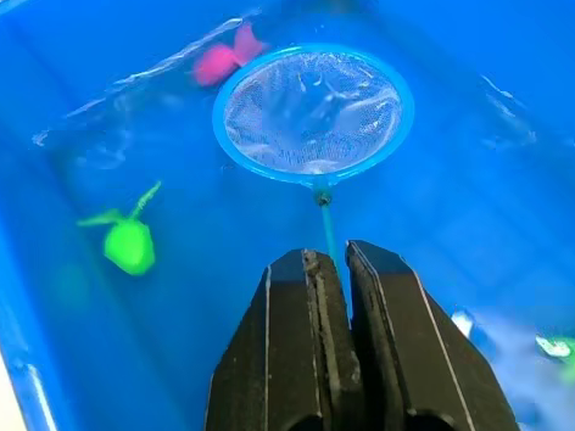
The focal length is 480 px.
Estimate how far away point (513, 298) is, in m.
0.157
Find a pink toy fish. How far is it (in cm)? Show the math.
Location: (221, 60)
Edges: (196, 78), (253, 37)
Size in the image = √((253 - 196)² + (78 - 37)²) = 70 px
Actual size ≈ 3.3 cm
Depth = focal length · actual size / size in the image = 480 · 3.3 / 70 = 22.6 cm
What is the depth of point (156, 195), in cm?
19.4
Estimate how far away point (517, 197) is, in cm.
17.4
